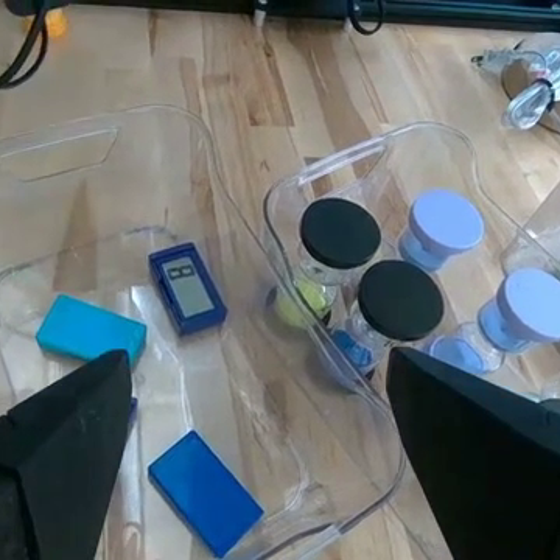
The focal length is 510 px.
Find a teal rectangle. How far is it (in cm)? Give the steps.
Position in the image: (89, 330)
Edge pixels: (44, 318), (142, 353)
Span in pixels = √((142 − 44)² + (353 − 318)²) = 104 px
Real span ≈ 6.7 cm
Distance = focal length × real span ÷ span in pixels = 510 × 6.7 ÷ 104 = 32.9 cm
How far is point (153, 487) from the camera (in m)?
0.30
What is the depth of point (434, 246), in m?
0.30
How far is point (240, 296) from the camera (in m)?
0.37
